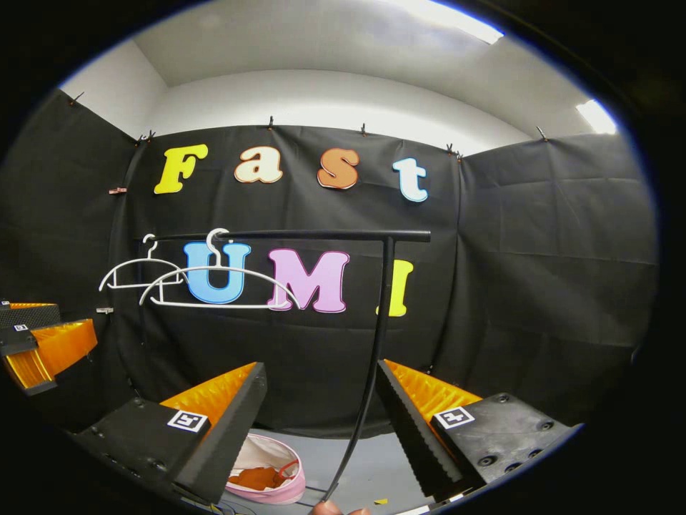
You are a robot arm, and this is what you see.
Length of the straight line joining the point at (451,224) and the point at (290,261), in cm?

It comes to 84cm.

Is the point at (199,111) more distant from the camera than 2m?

no

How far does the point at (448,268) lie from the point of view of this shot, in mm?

Depth: 1097mm.

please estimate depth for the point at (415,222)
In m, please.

Around 1.09m.

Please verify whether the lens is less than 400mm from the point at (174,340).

no

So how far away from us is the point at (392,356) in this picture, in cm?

I'd say 105cm.

